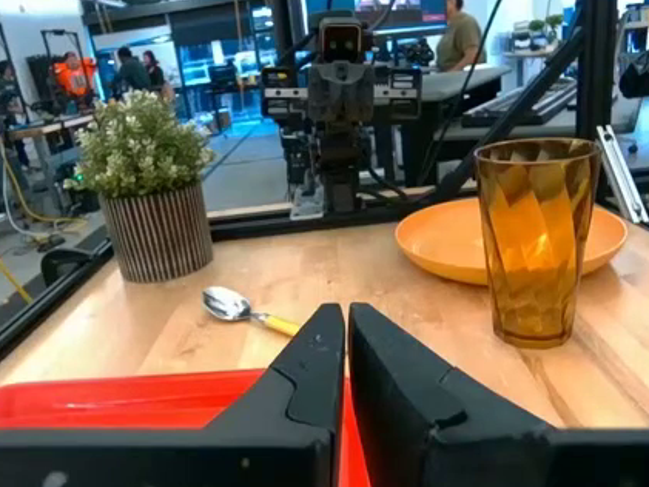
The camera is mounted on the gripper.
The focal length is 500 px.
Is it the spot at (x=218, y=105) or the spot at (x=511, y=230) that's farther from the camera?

the spot at (x=218, y=105)

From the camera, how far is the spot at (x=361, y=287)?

approx. 565 mm

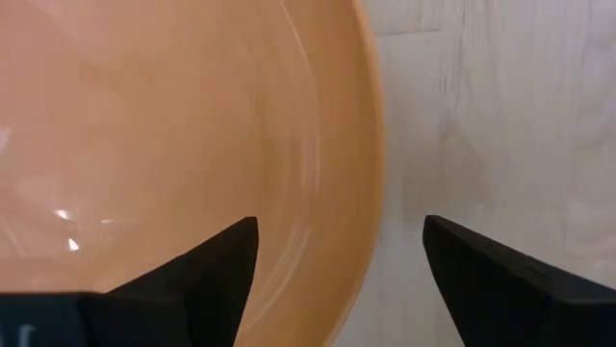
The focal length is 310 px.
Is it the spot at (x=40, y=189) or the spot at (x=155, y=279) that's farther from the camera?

the spot at (x=40, y=189)

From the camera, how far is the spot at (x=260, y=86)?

approx. 120 mm

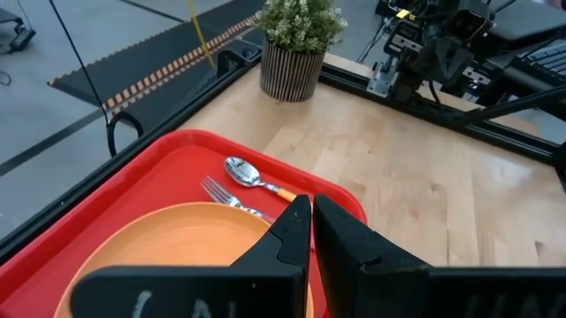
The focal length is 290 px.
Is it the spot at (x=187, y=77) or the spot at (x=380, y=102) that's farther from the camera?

the spot at (x=187, y=77)

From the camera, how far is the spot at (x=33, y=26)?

approx. 2427 mm

